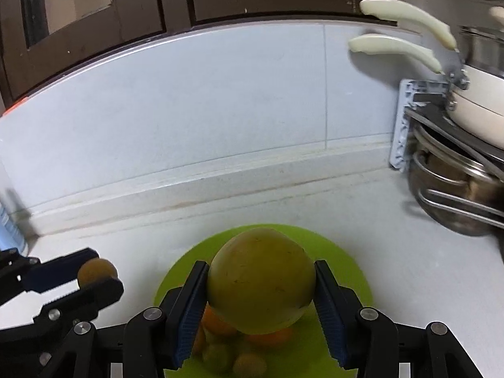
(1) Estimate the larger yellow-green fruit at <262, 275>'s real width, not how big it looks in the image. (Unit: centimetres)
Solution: I'd put it at 4.5 cm.
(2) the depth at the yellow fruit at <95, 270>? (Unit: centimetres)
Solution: Looks like 12.5 cm.
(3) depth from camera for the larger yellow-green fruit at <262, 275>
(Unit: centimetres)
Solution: 9.3 cm or so.
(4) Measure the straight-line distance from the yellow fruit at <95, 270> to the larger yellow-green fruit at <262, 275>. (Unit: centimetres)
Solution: Around 10.7 cm, point to point.
